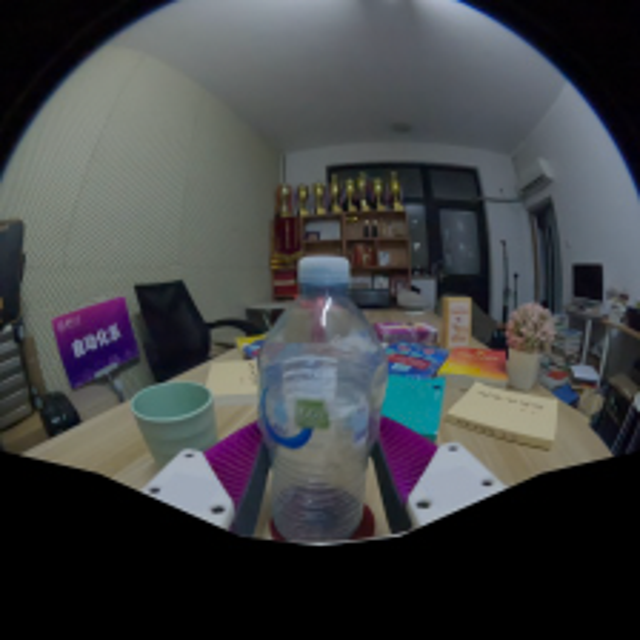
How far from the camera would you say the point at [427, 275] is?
3.26 m.
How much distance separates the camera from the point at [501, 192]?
2.68 m.
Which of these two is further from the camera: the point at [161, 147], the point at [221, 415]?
The point at [161, 147].
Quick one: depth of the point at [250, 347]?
0.66 m.
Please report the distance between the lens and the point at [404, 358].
0.53 m.
